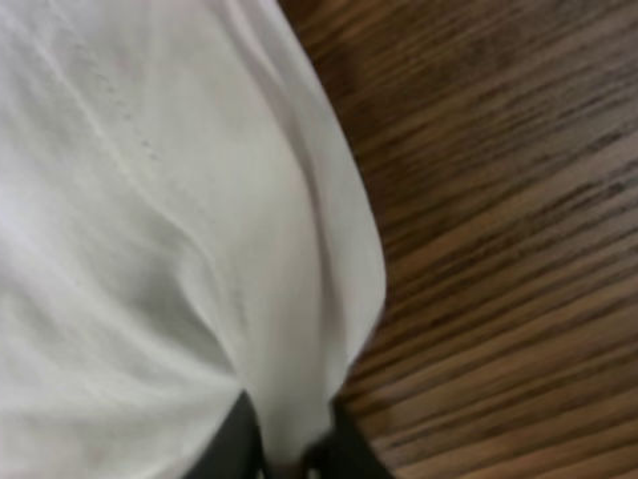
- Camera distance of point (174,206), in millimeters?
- 78 mm, roughly.
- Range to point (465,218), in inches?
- It's 3.1 in away.
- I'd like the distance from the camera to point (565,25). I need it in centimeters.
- Roughly 6.5 cm.
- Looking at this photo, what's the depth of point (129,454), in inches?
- 4.0 in, roughly.
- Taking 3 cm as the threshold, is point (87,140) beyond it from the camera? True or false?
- True
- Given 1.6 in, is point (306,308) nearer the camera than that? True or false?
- False
